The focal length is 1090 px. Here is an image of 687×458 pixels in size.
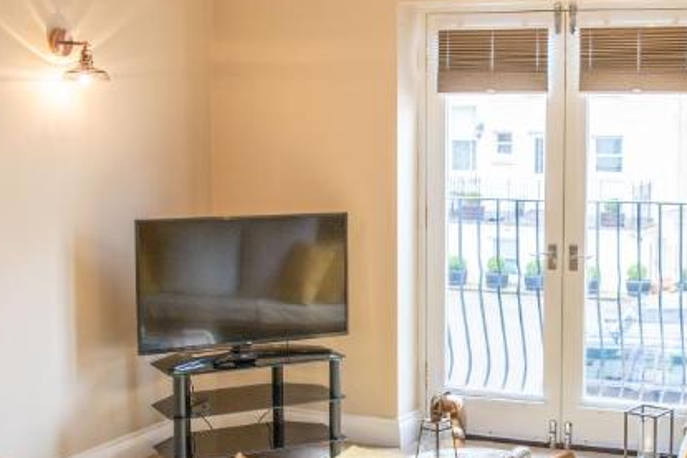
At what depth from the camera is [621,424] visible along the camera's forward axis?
5.21 m

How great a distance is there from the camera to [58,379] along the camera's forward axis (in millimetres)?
5022

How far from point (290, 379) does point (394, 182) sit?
1.22 metres

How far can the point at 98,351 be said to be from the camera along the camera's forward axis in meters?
5.23

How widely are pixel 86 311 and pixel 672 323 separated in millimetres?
2710

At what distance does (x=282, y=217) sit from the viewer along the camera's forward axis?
17.5ft

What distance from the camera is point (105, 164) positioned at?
5194 millimetres

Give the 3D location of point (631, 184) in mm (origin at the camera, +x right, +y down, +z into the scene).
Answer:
(1382, -216, 5105)

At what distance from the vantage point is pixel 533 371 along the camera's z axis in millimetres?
5440

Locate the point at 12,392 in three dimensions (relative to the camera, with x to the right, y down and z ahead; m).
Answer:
(-1.34, 0.68, 4.80)

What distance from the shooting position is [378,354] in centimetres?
559

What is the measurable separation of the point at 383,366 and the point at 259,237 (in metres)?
0.94

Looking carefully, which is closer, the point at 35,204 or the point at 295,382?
the point at 35,204

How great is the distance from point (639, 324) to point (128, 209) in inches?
98.1

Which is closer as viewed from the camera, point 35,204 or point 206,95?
point 35,204

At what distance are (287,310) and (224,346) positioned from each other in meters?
0.34

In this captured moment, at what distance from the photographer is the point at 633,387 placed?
520 cm

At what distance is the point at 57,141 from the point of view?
16.2 feet

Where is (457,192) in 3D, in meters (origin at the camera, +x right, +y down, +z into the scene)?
(0.59, -0.19, 5.56)

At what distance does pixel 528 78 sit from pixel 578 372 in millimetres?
1480
